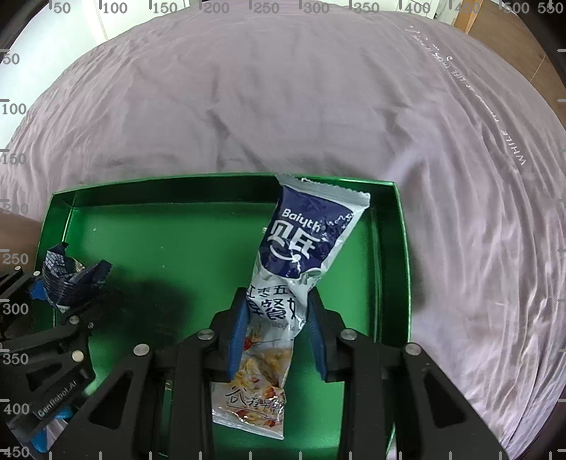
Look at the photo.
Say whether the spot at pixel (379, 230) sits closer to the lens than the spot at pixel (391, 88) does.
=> Yes
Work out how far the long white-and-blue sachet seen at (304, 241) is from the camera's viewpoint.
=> Somewhere near 10 cm.
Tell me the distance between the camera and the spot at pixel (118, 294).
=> Roughly 13 cm.
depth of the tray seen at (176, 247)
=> The tray seen at (176, 247) sits about 14 cm away.
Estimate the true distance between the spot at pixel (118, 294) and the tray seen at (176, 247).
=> About 6 cm.
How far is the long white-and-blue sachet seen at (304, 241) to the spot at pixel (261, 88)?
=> Estimated: 16 cm.
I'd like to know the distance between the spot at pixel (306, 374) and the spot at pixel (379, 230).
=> 10 cm
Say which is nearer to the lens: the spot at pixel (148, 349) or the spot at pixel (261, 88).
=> Looks like the spot at pixel (148, 349).
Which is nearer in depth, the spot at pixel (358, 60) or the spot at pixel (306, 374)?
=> That would be the spot at pixel (306, 374).
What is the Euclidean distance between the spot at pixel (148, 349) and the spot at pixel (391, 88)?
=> Best guess: 29 cm.
